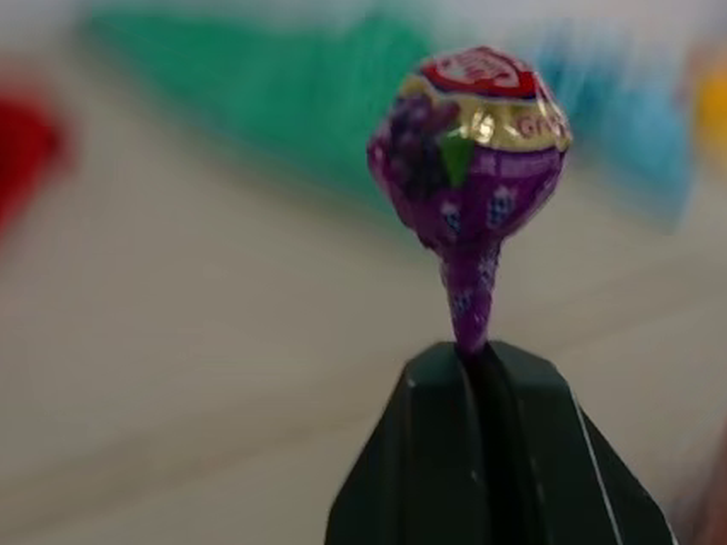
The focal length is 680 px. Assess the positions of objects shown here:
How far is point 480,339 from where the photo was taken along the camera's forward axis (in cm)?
9.1

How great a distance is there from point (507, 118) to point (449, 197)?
0.042 ft

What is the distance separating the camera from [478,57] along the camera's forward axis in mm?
95

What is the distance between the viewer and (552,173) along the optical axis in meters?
0.087

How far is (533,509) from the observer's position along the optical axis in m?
0.061

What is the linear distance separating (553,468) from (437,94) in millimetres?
50

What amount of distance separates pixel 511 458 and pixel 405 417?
1.2 cm

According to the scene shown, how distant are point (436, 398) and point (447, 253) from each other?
0.021m

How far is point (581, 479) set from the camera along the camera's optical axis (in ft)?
0.207

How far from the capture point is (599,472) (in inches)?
2.55

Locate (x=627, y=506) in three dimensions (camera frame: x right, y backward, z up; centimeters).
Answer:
(2.5, -6.1, -2.2)

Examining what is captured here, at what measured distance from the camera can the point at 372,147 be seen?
0.312ft

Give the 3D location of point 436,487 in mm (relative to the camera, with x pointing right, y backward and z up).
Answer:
(7, -62, -20)

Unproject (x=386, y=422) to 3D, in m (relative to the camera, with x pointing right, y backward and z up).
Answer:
(0.003, -0.075, -0.017)

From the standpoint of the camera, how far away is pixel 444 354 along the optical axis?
0.285ft

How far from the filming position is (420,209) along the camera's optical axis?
89 mm
